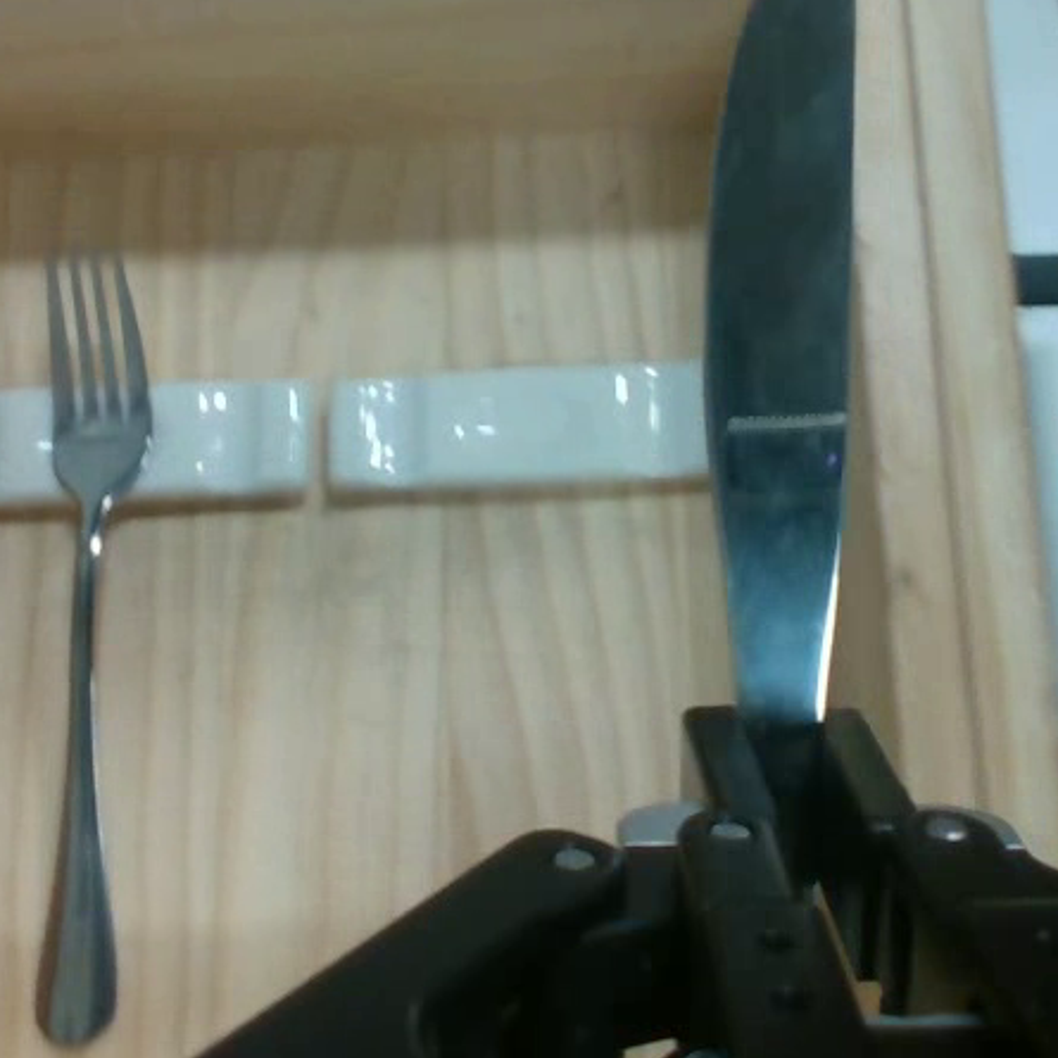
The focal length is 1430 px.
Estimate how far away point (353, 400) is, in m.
0.40
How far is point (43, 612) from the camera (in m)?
0.41
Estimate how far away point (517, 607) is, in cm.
39.6
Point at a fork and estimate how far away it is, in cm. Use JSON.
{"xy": [101, 424], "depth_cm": 40.4}
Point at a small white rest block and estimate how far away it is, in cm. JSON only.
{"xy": [588, 424], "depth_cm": 39.7}
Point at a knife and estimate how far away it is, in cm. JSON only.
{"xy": [783, 172], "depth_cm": 17.3}
